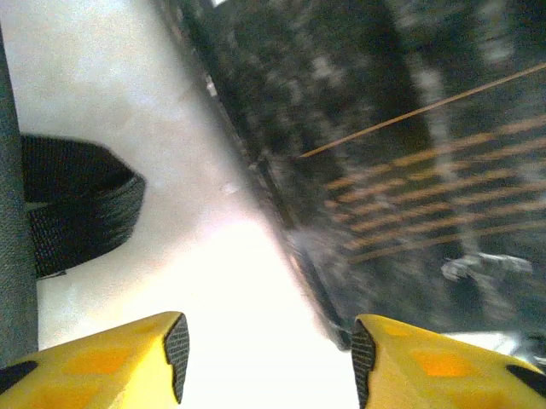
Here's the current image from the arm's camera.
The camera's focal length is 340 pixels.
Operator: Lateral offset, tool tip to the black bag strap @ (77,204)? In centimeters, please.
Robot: left by 7.2 cm
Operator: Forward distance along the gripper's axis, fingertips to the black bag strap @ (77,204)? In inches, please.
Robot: approximately 1.6 in
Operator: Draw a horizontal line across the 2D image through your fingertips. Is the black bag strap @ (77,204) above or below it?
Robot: above
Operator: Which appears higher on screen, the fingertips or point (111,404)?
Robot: the fingertips
